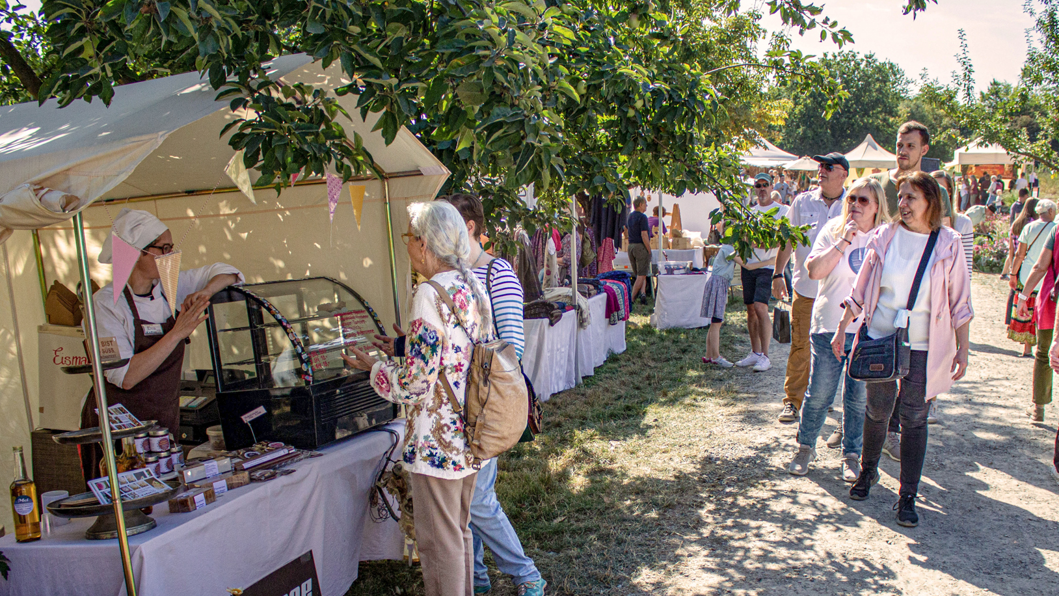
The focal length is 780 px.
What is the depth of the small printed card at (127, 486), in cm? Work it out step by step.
Edge pixels: (97, 499), (167, 484)
Physical size ≈ 25.1 cm
Apparent size = sqrt((167 - 97)^2 + (499 - 484)^2) = 72 px
Distance from the camera = focal length * physical size / apparent size = 780 * 25.1 / 72 = 271.9 cm
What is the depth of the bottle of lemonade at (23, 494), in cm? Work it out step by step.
Edge pixels: (18, 446), (29, 541)
Physical size ≈ 33.2 cm
Apparent size = sqrt((29 - 18)^2 + (541 - 446)^2) = 96 px
Distance from the camera = focal length * physical size / apparent size = 780 * 33.2 / 96 = 269.8 cm
